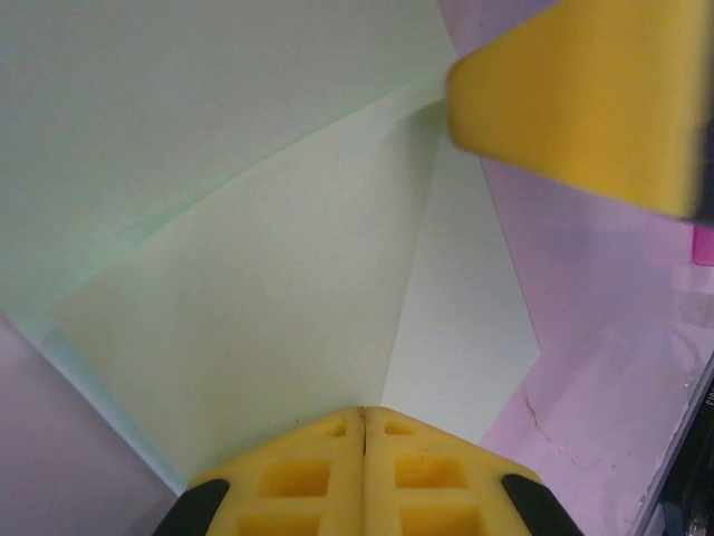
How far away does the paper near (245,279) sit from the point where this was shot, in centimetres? Maybe 7.7 centimetres.
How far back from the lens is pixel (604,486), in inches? About 7.5 inches.
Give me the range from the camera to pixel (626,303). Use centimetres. Roughly 18.7 centimetres.
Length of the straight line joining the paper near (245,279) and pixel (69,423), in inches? Approximately 1.3 inches.
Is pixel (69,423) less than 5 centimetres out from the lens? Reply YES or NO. NO.
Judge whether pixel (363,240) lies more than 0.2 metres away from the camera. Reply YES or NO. NO.
